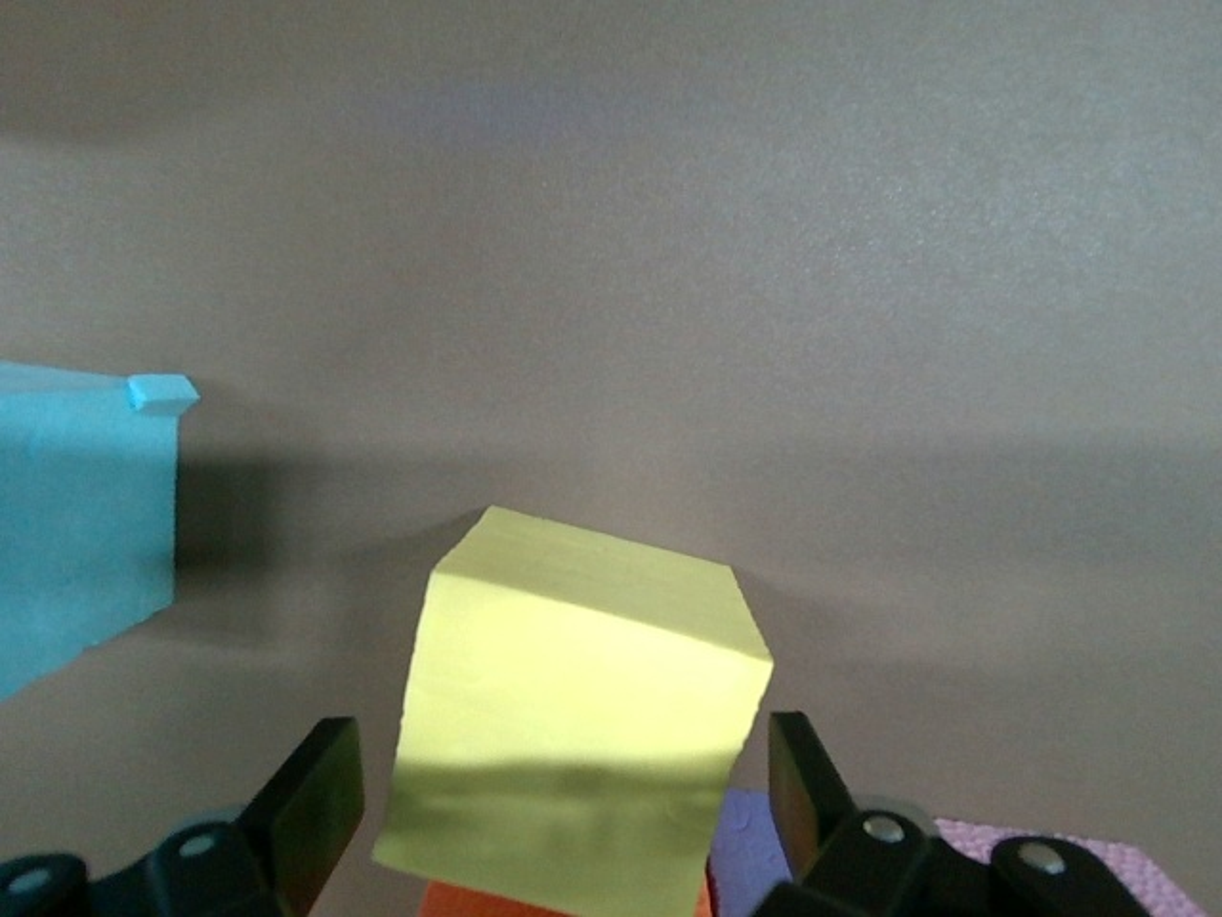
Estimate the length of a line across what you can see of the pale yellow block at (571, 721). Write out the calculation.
Physical span ≈ 6.0 cm
Edge pixels: (407, 680), (733, 762)
Span in pixels = √((733 - 407)² + (762 - 680)²) = 336 px
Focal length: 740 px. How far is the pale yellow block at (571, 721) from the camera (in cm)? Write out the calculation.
Depth = focal length × physical span / span in pixels = 740 × 6.0 / 336 = 13.2 cm
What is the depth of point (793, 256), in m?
0.179
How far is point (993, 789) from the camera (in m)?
0.198
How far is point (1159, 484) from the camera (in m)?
0.186
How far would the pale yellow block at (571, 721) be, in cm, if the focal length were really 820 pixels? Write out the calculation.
Depth = focal length × physical span / span in pixels = 820 × 6.0 / 336 = 14.6 cm
